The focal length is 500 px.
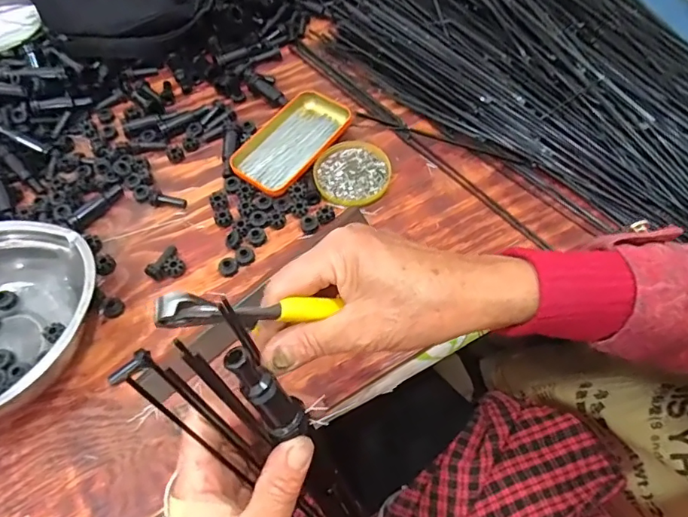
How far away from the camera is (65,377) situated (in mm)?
459

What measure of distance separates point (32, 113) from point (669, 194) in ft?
2.367

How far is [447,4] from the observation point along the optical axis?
629 mm

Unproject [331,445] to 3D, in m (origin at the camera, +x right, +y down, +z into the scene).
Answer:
(-0.017, 0.252, 0.675)

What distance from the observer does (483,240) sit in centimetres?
51.2

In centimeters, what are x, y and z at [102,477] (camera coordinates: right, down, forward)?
(-20.1, 18.2, 41.7)

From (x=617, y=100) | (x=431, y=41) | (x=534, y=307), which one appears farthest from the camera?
(x=431, y=41)

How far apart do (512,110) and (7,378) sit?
0.582 meters

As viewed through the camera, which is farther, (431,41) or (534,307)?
(431,41)

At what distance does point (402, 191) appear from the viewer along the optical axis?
1.811ft

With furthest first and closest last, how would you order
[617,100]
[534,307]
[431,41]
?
1. [431,41]
2. [617,100]
3. [534,307]

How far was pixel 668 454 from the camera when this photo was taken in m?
0.684

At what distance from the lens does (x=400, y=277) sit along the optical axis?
0.255 metres

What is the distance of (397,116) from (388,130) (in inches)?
1.04

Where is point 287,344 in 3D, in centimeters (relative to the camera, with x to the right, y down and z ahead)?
(-3.1, 4.6, 27.0)

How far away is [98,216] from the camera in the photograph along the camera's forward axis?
0.557 m

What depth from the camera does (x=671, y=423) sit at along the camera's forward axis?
69.2 cm

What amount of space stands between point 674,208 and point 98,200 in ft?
2.010

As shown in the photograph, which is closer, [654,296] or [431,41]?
[654,296]

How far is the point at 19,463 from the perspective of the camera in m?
0.425

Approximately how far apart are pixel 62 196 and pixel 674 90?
0.688 m

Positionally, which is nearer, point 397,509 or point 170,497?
point 170,497

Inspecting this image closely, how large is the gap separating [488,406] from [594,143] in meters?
0.314
